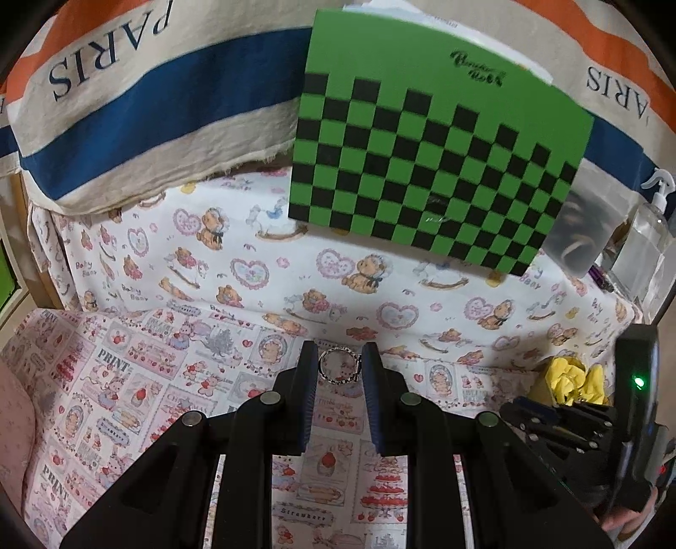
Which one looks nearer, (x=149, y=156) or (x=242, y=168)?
(x=149, y=156)

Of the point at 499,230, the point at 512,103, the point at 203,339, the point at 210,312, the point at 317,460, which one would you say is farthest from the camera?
the point at 210,312

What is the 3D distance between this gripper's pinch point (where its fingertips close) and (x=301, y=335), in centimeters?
13.5

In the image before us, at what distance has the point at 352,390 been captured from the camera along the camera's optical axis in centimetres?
22.2

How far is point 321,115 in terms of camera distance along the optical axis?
115 mm

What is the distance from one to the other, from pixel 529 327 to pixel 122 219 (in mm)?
439

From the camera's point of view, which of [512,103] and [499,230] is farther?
[499,230]

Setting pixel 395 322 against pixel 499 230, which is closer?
pixel 499 230

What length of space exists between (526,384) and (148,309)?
1.561ft

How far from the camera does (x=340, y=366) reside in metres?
0.241

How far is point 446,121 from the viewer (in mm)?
105

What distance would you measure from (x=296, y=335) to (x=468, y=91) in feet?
0.822

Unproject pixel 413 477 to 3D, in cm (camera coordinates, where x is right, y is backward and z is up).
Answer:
(1.9, -4.8, -4.8)

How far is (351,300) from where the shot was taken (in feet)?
0.715

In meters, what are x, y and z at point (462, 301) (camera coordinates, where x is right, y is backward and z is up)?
(0.108, -0.204, -0.017)

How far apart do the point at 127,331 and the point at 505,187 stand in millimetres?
362

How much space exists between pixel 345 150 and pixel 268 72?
0.100 meters

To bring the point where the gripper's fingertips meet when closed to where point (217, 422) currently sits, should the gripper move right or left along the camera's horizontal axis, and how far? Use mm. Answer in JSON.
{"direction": "left", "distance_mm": 38}

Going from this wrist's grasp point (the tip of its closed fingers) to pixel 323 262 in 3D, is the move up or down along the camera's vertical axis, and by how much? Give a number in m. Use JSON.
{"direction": "up", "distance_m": 0.050}

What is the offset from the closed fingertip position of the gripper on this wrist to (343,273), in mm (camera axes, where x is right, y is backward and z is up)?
(6, -71, 41)

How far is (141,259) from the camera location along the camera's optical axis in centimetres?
21.8

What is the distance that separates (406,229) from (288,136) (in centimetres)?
13.5

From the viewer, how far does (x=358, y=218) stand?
0.153 m

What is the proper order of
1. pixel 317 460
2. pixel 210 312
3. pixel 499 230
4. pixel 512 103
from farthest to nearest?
pixel 210 312 > pixel 317 460 > pixel 499 230 > pixel 512 103

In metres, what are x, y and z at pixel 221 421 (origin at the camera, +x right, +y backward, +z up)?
(-0.037, -0.069, -0.045)

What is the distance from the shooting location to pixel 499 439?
0.052 m

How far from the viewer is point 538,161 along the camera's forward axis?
10.4 centimetres
